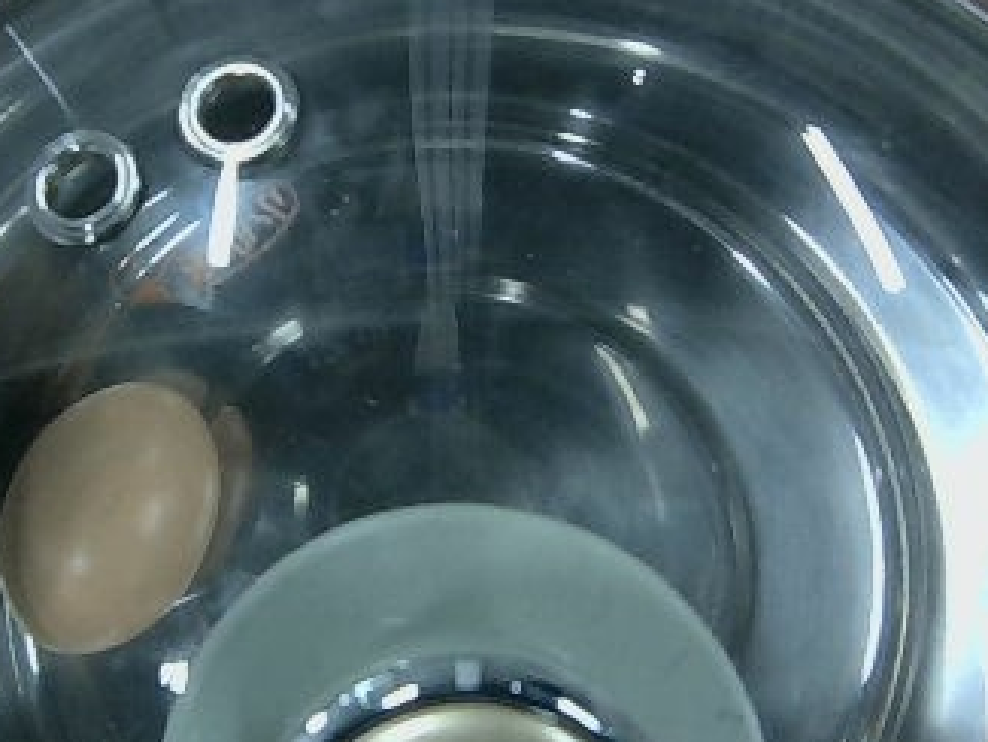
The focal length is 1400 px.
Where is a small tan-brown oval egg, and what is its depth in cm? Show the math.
Position in the image: (110, 510)
Edge pixels: (15, 609), (204, 421)
Apparent span = sqrt((204 - 15)**2 + (609 - 421)**2) = 267 px
Real span ~ 5.2 cm
Distance from the camera = focal length * real span / apparent span = 1400 * 5.2 / 267 = 27.3 cm
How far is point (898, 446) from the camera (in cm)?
25.4
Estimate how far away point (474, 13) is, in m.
0.22
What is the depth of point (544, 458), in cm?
30.4
